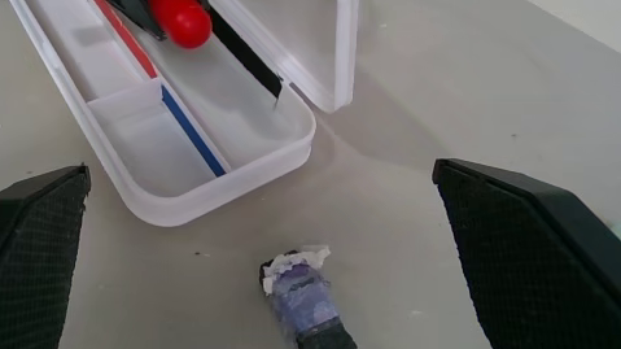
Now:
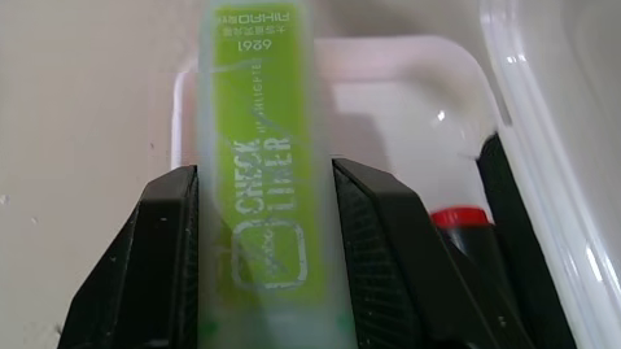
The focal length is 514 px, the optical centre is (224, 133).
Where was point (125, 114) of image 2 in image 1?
[0, 21]
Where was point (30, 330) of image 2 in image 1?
out of view
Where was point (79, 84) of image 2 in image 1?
out of view
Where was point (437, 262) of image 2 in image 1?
on the gripper
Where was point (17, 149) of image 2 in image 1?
out of view
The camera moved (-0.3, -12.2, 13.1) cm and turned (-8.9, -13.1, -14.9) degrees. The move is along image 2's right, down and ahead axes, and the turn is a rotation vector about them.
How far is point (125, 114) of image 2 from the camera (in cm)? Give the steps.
Match in image 1: (0, 21)
Lens distortion: small
Without the rotation = (0, 21) rotated by (8.9, 13.1, 14.9) degrees = (165, -95)
Disparity in y = -95 - 114 = -209 px
Pixels from centre = -95 - 133 = -228 px
Depth = (focal length * move down - pixels from centre * move ahead) / disparity = (514 * (-12.2) - (-228) * 13.1) / (-209) = (-6270.8 - (-2986.8)) / (-209) = -3284 / (-209) = 15.7 cm
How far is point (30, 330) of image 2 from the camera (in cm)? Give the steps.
Match in image 1: out of view, so can't triangulate
Depth ~ 12.6 cm
